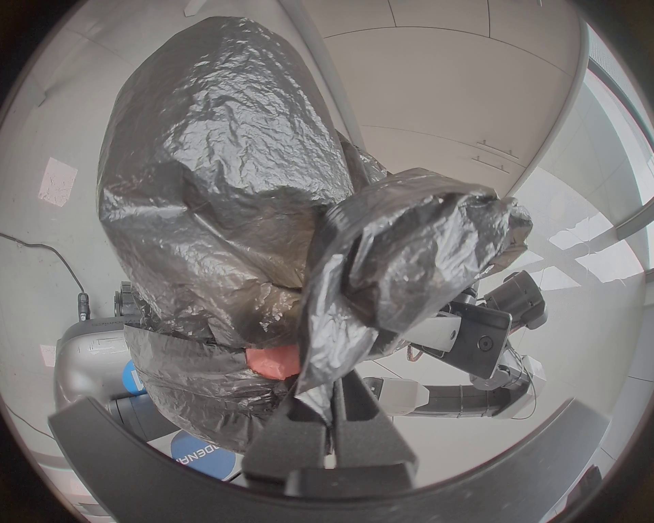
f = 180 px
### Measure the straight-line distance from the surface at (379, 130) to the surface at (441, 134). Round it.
About 10 in

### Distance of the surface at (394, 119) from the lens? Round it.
About 20 in

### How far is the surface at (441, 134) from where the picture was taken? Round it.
About 18 in

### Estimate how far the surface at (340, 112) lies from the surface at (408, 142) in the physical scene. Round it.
About 13 in

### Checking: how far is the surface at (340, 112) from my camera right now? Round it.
About 25 in

